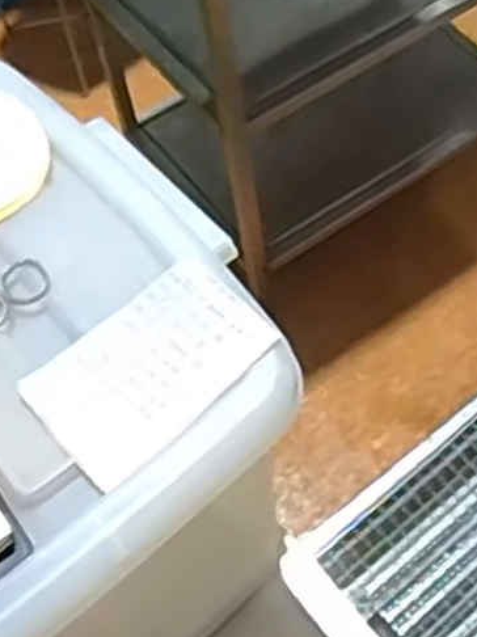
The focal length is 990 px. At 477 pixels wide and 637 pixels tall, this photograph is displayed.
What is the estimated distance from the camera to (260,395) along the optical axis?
0.47m

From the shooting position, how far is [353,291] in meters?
1.70

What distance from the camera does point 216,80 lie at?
4.091 feet

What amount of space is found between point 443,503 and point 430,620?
17.5 cm

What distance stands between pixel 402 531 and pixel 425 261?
478 millimetres

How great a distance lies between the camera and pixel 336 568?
4.902 feet

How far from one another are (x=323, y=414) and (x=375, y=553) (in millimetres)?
236

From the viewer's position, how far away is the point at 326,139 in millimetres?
1662

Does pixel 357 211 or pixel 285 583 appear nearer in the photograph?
pixel 285 583

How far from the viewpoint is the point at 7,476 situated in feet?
1.50

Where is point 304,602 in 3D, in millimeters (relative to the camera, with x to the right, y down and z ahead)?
(45, 187, 671)

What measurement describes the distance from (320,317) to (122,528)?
4.185 ft

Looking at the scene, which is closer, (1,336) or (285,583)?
(1,336)

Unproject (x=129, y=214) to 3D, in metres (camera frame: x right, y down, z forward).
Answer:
(-0.058, -0.056, 0.539)

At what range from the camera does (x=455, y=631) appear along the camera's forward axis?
4.706 feet

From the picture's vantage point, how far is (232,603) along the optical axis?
64.2 cm

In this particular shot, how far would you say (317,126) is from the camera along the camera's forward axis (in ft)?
5.44

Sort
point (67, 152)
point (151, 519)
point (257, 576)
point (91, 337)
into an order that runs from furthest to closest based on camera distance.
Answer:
point (257, 576) > point (67, 152) > point (91, 337) > point (151, 519)

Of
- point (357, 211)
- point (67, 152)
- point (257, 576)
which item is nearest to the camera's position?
point (67, 152)

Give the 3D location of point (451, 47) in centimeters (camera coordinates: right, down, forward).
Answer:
(36.5, -46.4, 165.9)

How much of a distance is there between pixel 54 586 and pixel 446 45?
142.3 cm

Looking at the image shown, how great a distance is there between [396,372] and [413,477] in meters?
0.18
